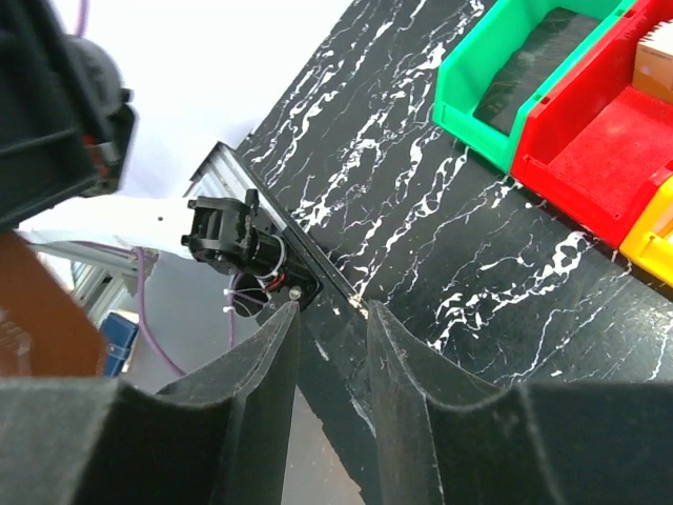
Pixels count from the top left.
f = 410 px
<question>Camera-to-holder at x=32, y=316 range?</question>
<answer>Approx. 146 millimetres.</answer>
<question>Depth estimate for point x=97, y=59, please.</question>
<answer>Approx. 240 millimetres.</answer>
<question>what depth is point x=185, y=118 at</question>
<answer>Approx. 723 millimetres.</answer>
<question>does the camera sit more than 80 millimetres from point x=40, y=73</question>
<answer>Yes.</answer>
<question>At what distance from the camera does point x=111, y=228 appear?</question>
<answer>Approx. 472 millimetres.</answer>
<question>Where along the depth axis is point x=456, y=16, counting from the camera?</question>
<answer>Approx. 542 millimetres.</answer>
